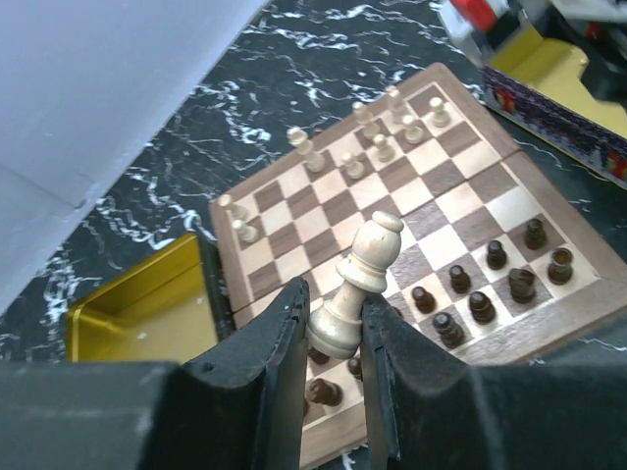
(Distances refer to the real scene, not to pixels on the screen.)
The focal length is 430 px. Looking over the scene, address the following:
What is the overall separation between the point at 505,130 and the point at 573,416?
14.57 inches

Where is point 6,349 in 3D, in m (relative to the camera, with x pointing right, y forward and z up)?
(-0.390, 0.559, -0.146)

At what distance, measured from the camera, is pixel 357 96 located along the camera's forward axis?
48.7 cm

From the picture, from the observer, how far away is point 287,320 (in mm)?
102

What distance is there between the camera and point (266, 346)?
87mm

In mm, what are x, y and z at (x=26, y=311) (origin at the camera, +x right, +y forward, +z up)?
(-377, 576, -101)

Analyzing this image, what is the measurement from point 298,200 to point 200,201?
0.160 meters

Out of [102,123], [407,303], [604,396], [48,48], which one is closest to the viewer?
[604,396]

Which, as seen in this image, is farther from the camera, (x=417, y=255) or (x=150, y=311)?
(x=150, y=311)

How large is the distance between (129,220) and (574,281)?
0.513m

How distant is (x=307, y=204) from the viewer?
414mm

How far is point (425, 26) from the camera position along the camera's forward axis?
1.612 ft

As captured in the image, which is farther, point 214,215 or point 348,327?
point 214,215

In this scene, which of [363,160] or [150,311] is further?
[150,311]

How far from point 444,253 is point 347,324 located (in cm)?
23.3

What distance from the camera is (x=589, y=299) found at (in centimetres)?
27.0

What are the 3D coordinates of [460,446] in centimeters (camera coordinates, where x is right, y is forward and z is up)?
(1.3, 3.7, -1.9)

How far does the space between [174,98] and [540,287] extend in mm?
569

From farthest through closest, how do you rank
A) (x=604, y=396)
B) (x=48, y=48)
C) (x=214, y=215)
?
(x=48, y=48) → (x=214, y=215) → (x=604, y=396)

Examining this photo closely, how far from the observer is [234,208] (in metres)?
0.429

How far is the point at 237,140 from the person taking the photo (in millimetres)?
545

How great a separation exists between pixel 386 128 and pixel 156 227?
1.010 feet

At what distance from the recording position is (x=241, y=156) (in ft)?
1.732
